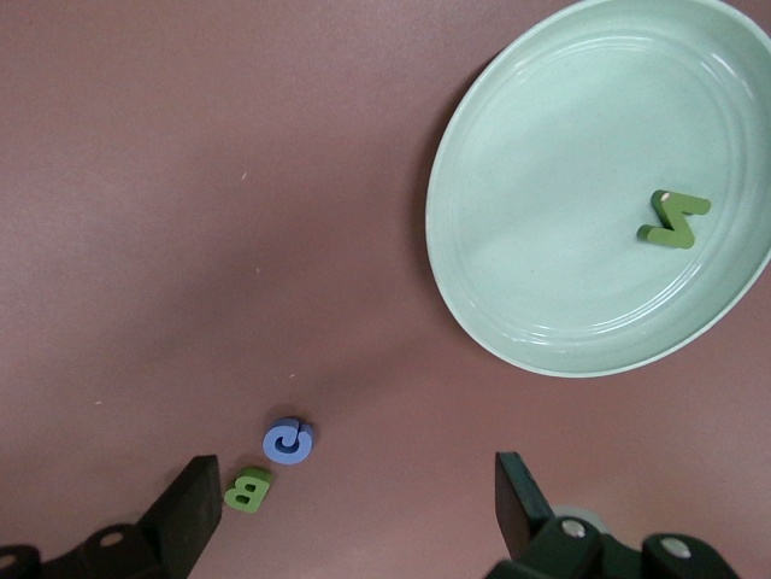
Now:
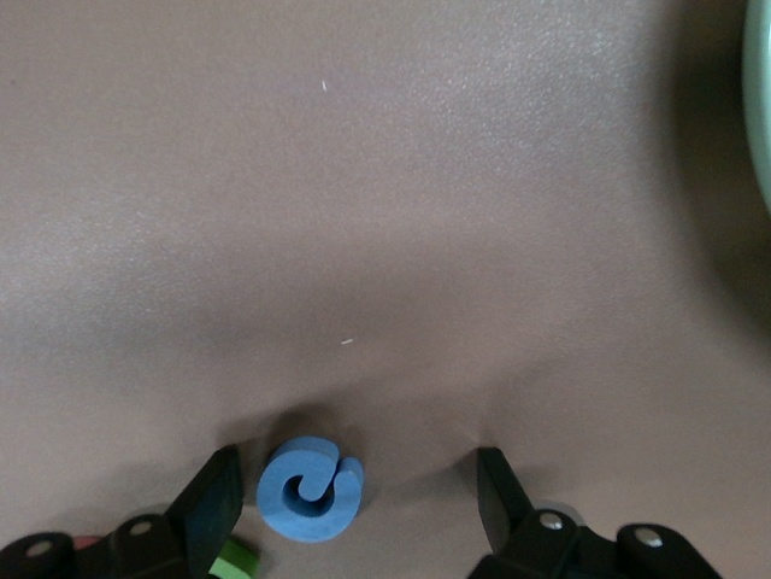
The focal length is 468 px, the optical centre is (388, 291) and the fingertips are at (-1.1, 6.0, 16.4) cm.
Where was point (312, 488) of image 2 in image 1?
[288, 441]
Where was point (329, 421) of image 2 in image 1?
[291, 409]
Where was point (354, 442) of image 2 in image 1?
[305, 417]
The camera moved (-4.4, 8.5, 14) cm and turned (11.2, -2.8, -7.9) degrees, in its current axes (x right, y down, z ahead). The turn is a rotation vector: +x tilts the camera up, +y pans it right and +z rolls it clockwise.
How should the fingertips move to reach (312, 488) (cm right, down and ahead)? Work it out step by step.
In image 1: (288, 441)
Lens distortion: small
With the camera's turn undone = (288, 441) rotated by (-11.2, 2.8, 7.9) degrees = (277, 532)
Parallax in y = 532 - 488 = 44 px
Pixels from centre = 532 - 291 = 241 px
Depth = (focal length * move down - pixels from centre * move ahead) / parallax = (468 * 8.5 - 241 * 14) / 44 = (3978 - 3374) / 44 = 604 / 44 = 13.7 cm
Right of the camera = (x - centre x) * depth / focal length = (312 - 388) * 13.7 / 468 = -2.2 cm
Down from the camera = (y - centre y) * depth / focal length = (488 - 291) * 13.7 / 468 = 5.8 cm
Offset = (right, down, depth) - fingertips = (-2.2, 5.8, 13.7) - (-1.1, 6.0, 16.4) = (-1.1, -0.2, -2.7) cm
Between the fingers? yes
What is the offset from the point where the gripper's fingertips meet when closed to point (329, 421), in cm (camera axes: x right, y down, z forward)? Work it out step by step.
In image 1: (291, 409)
Lens distortion: small
With the camera's turn undone = (291, 409) rotated by (-11.2, 2.8, 7.9) degrees = (286, 496)
Parallax in y = 496 - 421 = 75 px
Pixels from centre = 496 - 291 = 205 px
Depth = (focal length * move down - pixels from centre * move ahead) / parallax = (468 * 8.5 - 205 * 14) / 75 = (3978 - 2870) / 75 = 1108 / 75 = 14.8 cm
Right of the camera = (x - centre x) * depth / focal length = (329 - 388) * 14.8 / 468 = -1.9 cm
Down from the camera = (y - centre y) * depth / focal length = (421 - 291) * 14.8 / 468 = 4.1 cm
Offset = (right, down, depth) - fingertips = (-1.9, 4.1, 14.8) - (-1.1, 6.0, 16.4) = (-0.8, -1.9, -1.6) cm
Between the fingers? no
